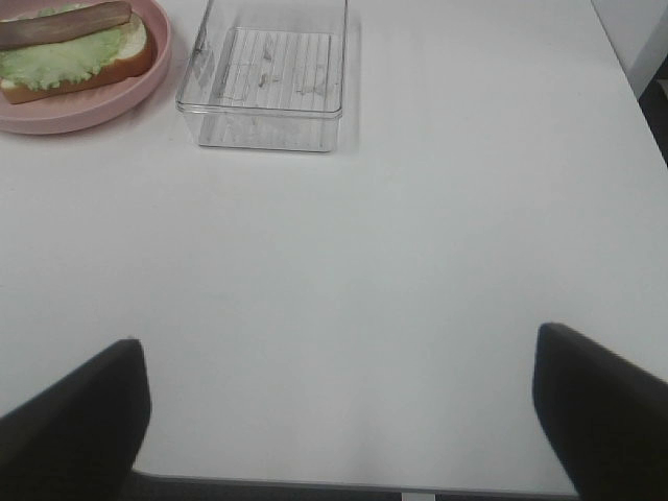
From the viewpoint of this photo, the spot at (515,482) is 11.9 inches away.
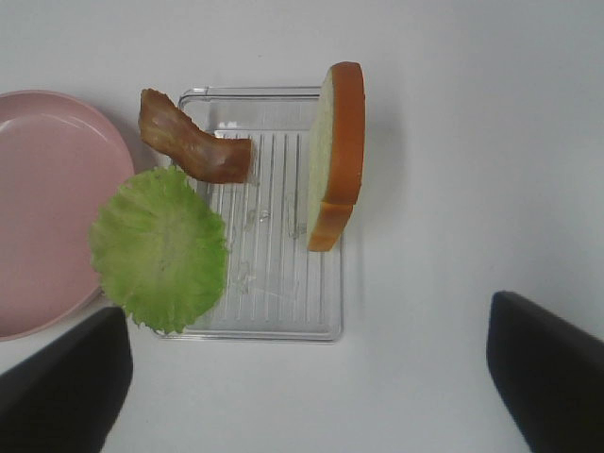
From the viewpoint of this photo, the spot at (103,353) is 4.1 inches away.
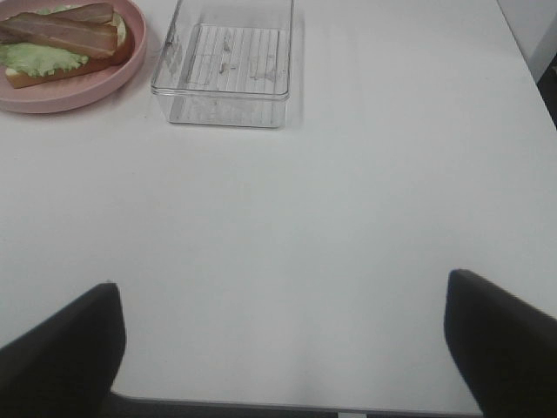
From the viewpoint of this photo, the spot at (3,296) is 13.4 inches away.
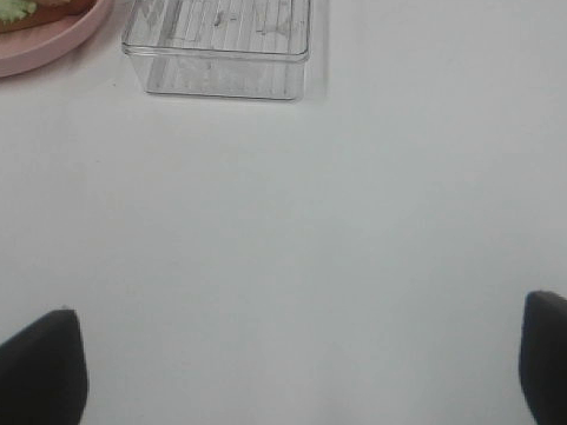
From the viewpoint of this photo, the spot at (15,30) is 18.9 inches away.
